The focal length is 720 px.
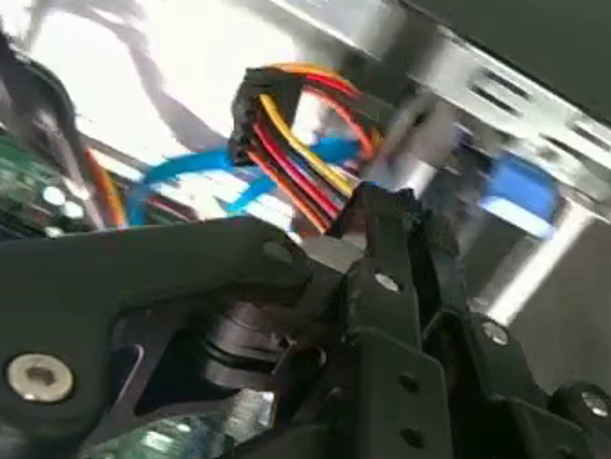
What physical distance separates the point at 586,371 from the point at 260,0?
196 millimetres

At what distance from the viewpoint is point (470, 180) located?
0.176m

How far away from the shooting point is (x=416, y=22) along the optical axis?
142 mm

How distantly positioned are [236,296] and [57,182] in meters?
0.247

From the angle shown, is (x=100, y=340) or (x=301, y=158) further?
(x=301, y=158)

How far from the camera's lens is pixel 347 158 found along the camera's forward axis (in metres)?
0.227

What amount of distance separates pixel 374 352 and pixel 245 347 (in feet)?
0.082

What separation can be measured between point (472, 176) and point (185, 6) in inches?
7.03

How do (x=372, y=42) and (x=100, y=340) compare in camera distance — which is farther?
(x=372, y=42)

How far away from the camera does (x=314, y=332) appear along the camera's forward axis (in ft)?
0.366

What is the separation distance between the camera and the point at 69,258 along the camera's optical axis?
0.294 ft

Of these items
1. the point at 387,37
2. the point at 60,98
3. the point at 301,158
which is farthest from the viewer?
the point at 60,98

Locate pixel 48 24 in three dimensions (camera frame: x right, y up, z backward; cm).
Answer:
(-10.8, 8.5, -31.3)

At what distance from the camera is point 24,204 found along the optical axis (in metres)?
0.333

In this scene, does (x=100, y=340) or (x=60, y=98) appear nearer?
(x=100, y=340)

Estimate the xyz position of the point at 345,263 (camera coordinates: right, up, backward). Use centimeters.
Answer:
(0.7, -0.6, -12.5)

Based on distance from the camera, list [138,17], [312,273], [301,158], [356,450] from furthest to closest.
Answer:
[138,17], [301,158], [312,273], [356,450]

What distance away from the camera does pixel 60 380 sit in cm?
7.1

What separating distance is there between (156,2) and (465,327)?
23.1cm

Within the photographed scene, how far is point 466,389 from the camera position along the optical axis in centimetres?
11.3

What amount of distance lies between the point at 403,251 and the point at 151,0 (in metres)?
0.214

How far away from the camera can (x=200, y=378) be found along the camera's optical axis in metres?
0.105

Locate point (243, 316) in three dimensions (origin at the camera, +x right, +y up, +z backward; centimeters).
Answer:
(-0.9, -1.3, -10.6)
